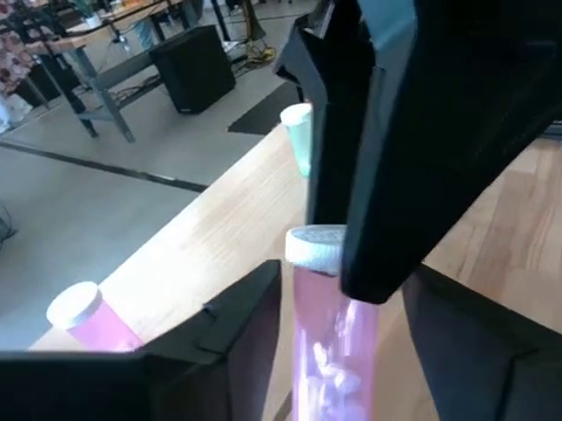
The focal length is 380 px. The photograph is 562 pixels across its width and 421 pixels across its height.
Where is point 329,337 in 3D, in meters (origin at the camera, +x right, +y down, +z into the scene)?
(0.015, 0.038, 0.111)

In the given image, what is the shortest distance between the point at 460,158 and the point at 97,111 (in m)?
3.775

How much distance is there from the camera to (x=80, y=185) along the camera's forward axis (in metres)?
2.920

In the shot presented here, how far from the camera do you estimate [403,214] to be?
88 mm

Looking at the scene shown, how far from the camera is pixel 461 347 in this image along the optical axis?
7.2cm

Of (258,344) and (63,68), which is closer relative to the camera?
(258,344)

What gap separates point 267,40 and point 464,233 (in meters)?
4.345

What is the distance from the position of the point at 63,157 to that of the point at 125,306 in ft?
12.013

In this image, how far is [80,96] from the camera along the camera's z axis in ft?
12.044

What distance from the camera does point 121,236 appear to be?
223.8 cm

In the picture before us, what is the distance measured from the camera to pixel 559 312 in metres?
0.334

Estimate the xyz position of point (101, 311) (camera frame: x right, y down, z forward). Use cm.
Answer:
(-9.8, 5.6, 21.7)

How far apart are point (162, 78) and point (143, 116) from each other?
615 mm

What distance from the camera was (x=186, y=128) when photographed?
10.646ft

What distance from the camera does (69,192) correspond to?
287.2 cm

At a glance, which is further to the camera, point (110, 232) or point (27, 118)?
point (27, 118)

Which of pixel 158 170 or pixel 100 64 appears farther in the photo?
pixel 100 64

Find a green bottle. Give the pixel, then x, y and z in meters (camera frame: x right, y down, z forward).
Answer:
(300, 133), at (0.017, -0.064, 0.319)
